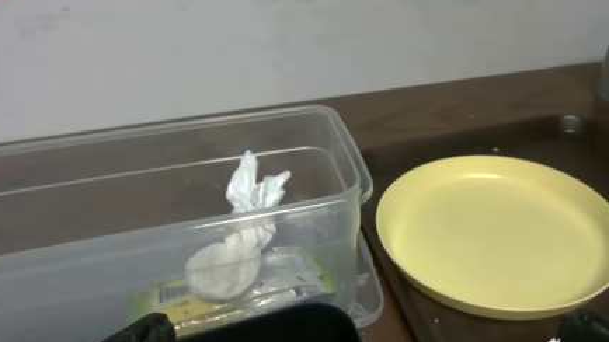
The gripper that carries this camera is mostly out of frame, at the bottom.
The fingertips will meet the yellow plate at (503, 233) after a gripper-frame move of 0.109 meters to the right, 0.129 meters down and 0.234 meters forward.
